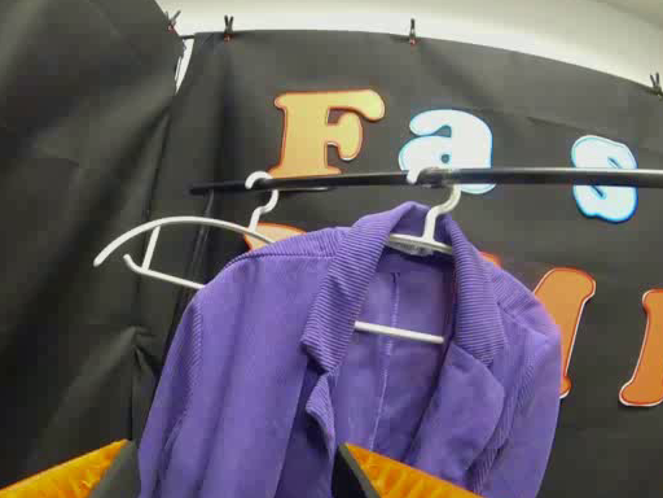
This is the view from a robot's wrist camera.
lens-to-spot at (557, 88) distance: 94.1 centimetres
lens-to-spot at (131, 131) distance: 89.0 centimetres
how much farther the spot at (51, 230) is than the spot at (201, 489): 36.7 centimetres
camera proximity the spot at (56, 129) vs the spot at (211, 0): the spot at (56, 129)
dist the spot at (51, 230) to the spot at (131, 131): 37.8 centimetres
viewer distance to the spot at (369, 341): 38.0 centimetres
